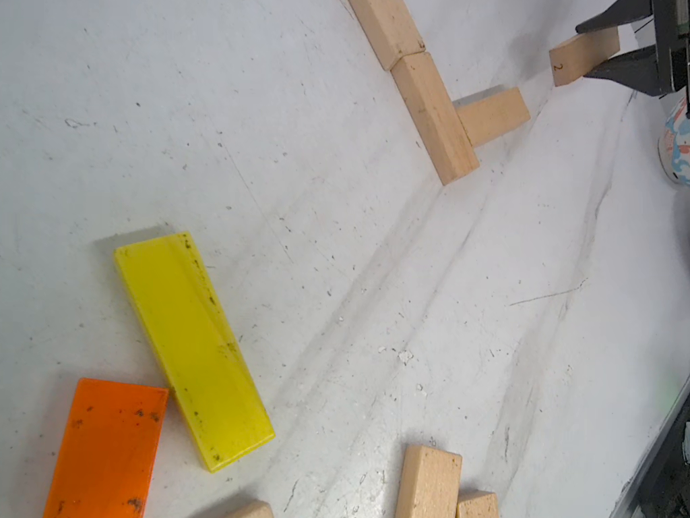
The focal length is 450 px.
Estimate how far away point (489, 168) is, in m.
0.325
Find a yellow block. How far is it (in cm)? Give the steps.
Pixel: (163, 270)
Edges: (150, 240), (241, 456)
Span in pixels = √((241 - 150)² + (456 - 240)²) = 234 px
True span ≈ 8.8 cm
Distance = focal length × true span / span in pixels = 450 × 8.8 / 234 = 16.9 cm
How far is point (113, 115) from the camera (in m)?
0.191
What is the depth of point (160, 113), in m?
0.201
